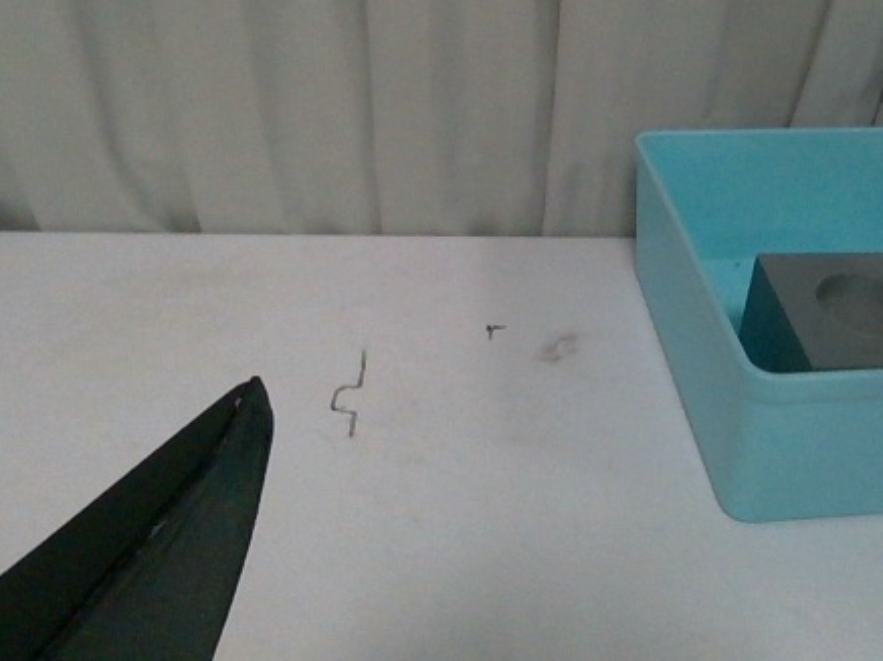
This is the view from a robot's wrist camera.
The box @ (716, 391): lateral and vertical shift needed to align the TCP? right by 3.5 inches and down by 7.6 inches
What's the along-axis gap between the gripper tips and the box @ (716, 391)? 8.4 inches
